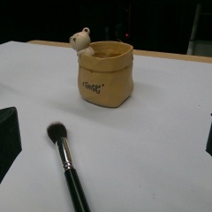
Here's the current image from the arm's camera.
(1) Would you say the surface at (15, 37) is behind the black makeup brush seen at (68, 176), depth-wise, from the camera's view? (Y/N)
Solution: Y.
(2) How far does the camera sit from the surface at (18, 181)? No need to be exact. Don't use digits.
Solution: Nineteen centimetres.
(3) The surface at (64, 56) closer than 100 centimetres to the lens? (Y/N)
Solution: Y.
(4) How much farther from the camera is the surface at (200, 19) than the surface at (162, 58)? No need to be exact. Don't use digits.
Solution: One hundred two centimetres.
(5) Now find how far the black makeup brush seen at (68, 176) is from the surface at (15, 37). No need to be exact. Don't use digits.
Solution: One hundred fifty-seven centimetres.
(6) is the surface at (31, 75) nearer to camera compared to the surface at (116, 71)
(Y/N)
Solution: N.
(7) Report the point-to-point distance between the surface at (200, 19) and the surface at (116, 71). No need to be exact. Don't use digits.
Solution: One hundred fifty-one centimetres.
